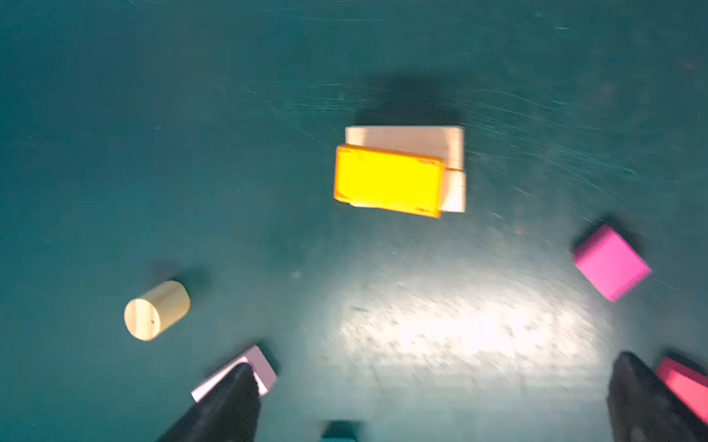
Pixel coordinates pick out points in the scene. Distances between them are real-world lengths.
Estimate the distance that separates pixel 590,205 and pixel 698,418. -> 188 millimetres.
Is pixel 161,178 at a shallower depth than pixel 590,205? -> No.
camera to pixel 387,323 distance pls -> 302 millimetres.
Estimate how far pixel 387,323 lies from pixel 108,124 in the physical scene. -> 262 millimetres.
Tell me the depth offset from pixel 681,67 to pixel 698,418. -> -124 millimetres.
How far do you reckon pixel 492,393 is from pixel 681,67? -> 232 millimetres.
